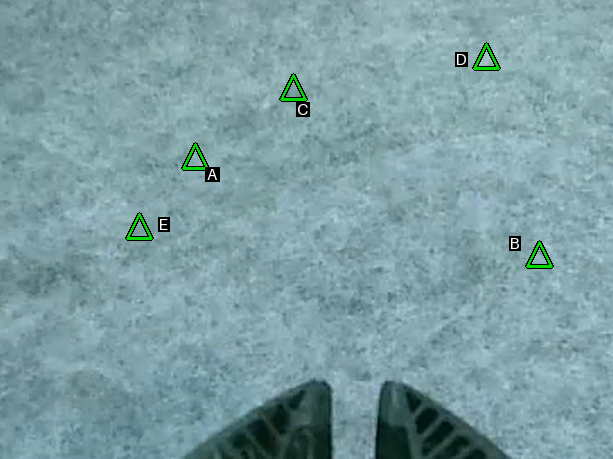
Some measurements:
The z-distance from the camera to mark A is 7.9 in.
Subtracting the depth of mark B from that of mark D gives 1.2 in.
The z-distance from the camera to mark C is 8.2 in.
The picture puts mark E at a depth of 7.5 in.
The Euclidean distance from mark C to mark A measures 1.3 in.
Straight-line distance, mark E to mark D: 4.1 in.
